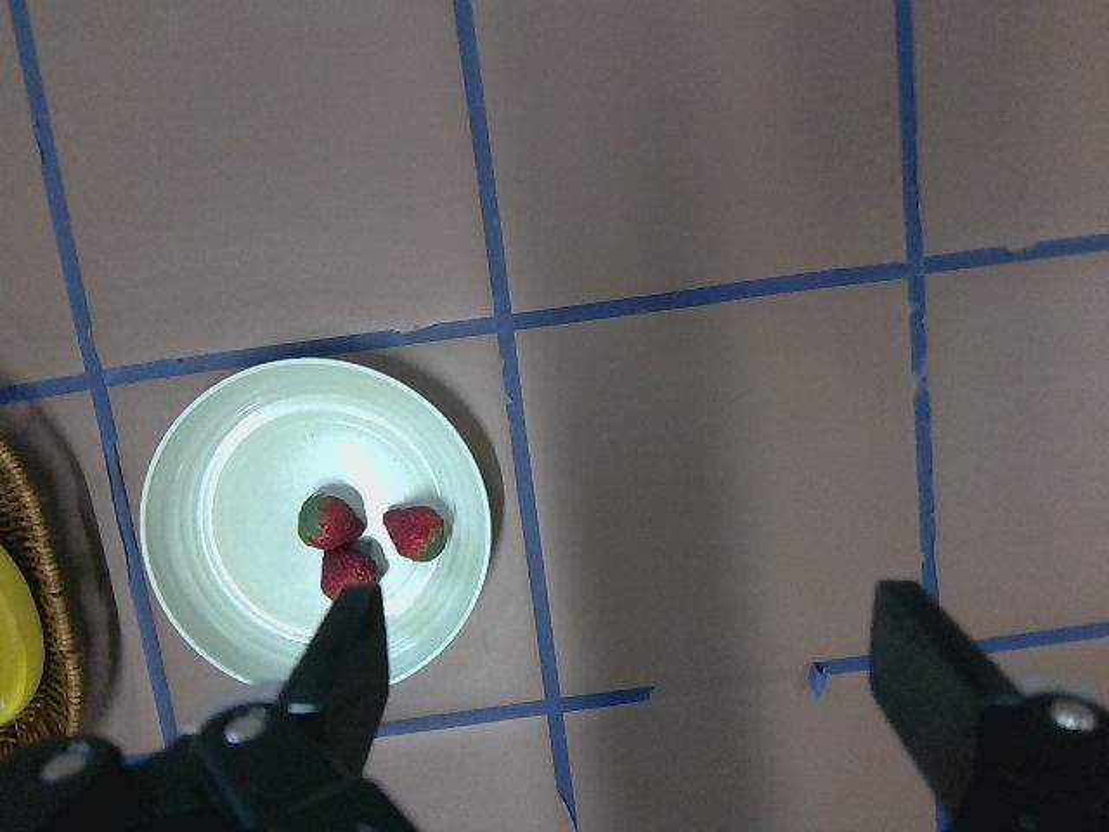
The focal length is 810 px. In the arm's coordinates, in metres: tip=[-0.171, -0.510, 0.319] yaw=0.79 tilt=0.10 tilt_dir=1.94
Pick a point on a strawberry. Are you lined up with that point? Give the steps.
Strawberry: at (418, 529)
Going straight down, the gripper lands at: (580, 414)
Gap right in the picture ≈ -0.092 m
Gap up in the picture ≈ -0.059 m
Picture right, in the arm's axes = (cos(yaw), sin(yaw)) = (cos(0.79), sin(0.79)) = (0.704, 0.710)
Picture up, in the arm's axes = (-sin(yaw), cos(yaw)) = (-0.710, 0.704)
Move = gap right · picture right + gap up · picture up = -0.092 · (0.704, 0.710) + (-0.059) · (-0.710, 0.704) = (-0.023, -0.107) m
New position = tip + move = (-0.171, -0.510) + (-0.023, -0.107) = (-0.194, -0.617) m
Distance to move = √((-0.023)² + (-0.107)²) = 0.109 m
Lined up (within 0.02 m)? 0.109 ≥ 0.02, so no
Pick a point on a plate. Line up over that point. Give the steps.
Plate: at (290, 429)
Going straight down, the gripper lands at: (580, 414)
Gap right in the picture ≈ -0.167 m
Gap up in the picture ≈ -0.003 m
Picture right, in the arm's axes = (cos(yaw), sin(yaw)) = (cos(0.79), sin(0.79)) = (0.704, 0.710)
Picture up, in the arm's axes = (-sin(yaw), cos(yaw)) = (-0.710, 0.704)
Move = gap right · picture right + gap up · picture up = -0.167 · (0.704, 0.710) + (-0.003) · (-0.710, 0.704) = (-0.115, -0.121) m
New position = tip + move = (-0.171, -0.510) + (-0.115, -0.121) = (-0.286, -0.631) m
Distance to move = √((-0.115)² + (-0.121)²) = 0.167 m
Lined up before moving (within 0.02 m)? 0.167 ≥ 0.02, so no
